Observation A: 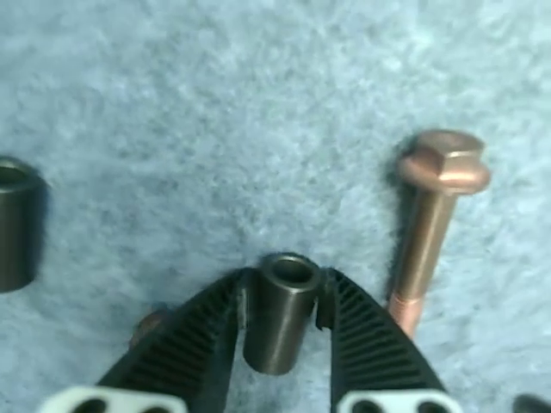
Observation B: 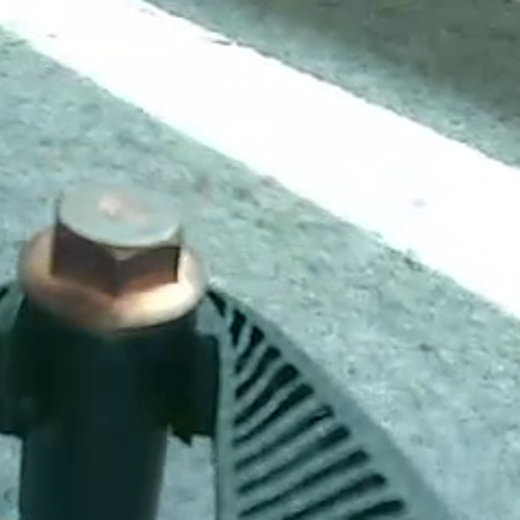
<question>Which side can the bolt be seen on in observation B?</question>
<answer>Left.</answer>
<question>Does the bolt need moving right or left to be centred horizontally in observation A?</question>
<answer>Left.</answer>
